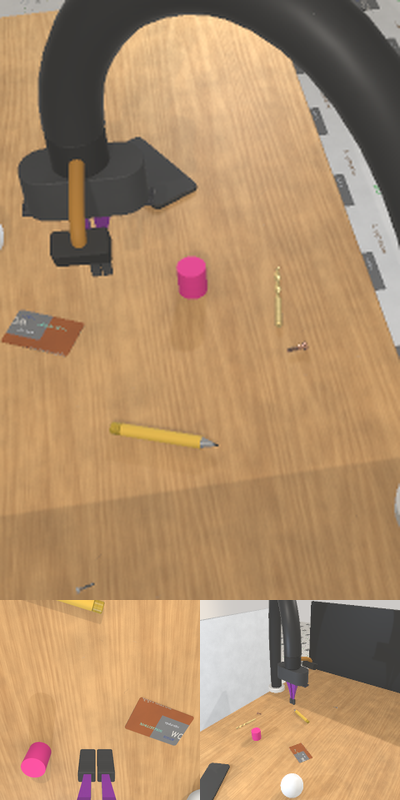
1. How far off is the cylinder @ (36, 759) from whoever took this picture?
(A) 563 millimeters (B) 272 millimeters (C) 131 millimeters
(B) 272 millimeters
2. Judging from the image, how far is the card @ (158, 721) from the cylinder @ (36, 759)?
(A) 182 millimeters (B) 432 millimeters (C) 280 millimeters
(A) 182 millimeters
3. Tell me how far it is between the point at (16, 628) and the point at (151, 704).
(A) 204 millimeters (B) 1568 millimeters (C) 402 millimeters (D) 794 millimeters
(A) 204 millimeters
4. Which one is closer to the lens, the point at (16, 628) or the card @ (158, 721), in this image?
(A) the point at (16, 628) (B) the card @ (158, 721)
(A) the point at (16, 628)
